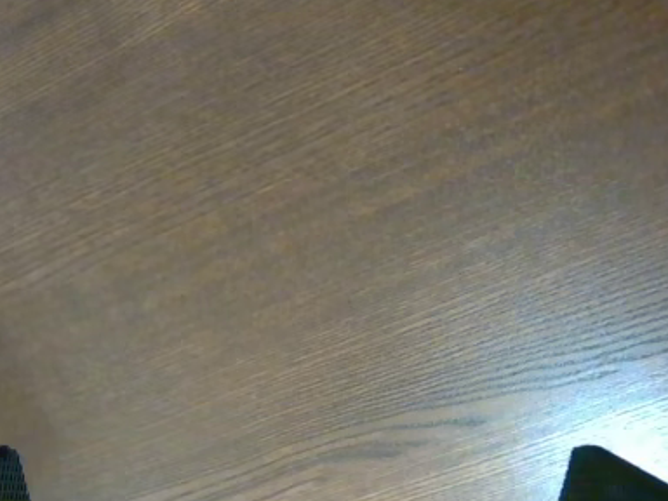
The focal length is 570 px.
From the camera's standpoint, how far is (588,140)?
1.024 ft

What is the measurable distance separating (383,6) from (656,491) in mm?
287

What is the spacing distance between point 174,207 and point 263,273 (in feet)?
0.211

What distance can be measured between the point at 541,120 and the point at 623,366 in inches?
5.54

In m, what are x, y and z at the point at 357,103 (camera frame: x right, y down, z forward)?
(0.012, -0.081, 0.315)

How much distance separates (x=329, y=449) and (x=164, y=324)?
12.2cm

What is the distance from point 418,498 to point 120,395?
0.186 meters

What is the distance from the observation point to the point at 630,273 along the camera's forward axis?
31.6cm

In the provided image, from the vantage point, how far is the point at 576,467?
0.306 ft

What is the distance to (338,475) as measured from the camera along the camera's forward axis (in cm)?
32.8

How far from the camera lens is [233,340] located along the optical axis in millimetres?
325

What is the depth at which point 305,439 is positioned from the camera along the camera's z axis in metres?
0.327

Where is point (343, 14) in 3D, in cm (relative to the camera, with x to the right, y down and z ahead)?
(0.5, -12.8, 31.2)

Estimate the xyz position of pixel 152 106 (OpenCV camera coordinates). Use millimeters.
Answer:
(-105, -82, 319)

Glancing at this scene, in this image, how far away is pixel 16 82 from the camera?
320 mm

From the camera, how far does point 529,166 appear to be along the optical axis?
31.4cm

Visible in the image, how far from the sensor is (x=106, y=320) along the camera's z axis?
32.7 centimetres

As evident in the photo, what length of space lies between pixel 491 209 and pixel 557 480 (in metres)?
0.158
